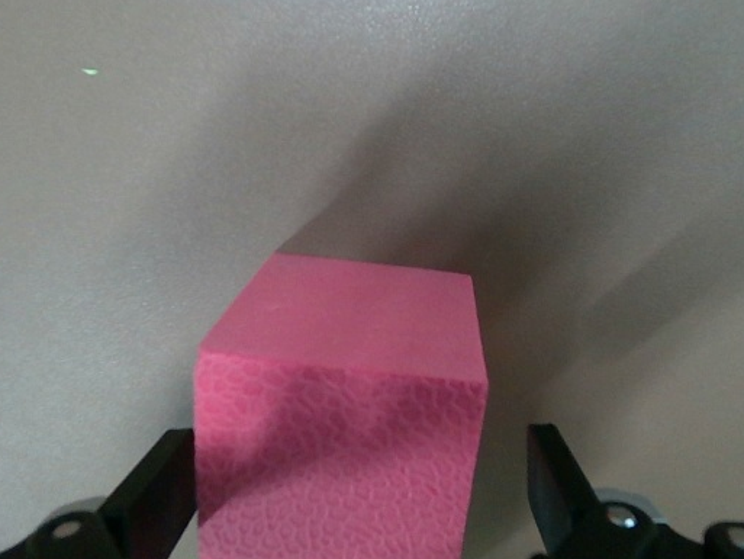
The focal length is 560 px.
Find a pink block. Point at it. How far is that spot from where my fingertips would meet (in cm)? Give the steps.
Where the fingertips would meet: at (363, 433), depth ≈ 16.4 cm
Pink block: at (341, 379), depth ≈ 11.2 cm
Ahead = object depth − fingertip depth = 11.2 − 16.4 = -5.2 cm
Right of the fingertips ≈ -0.1 cm
Down from the fingertips ≈ -3.0 cm
Distance = √(ahead² + right² + down²) = √((-5.2)² + (-0.1)² + (-3.0)²) = 6.0 cm
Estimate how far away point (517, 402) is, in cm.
17.8
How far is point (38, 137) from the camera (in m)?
0.159
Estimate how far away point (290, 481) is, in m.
0.119
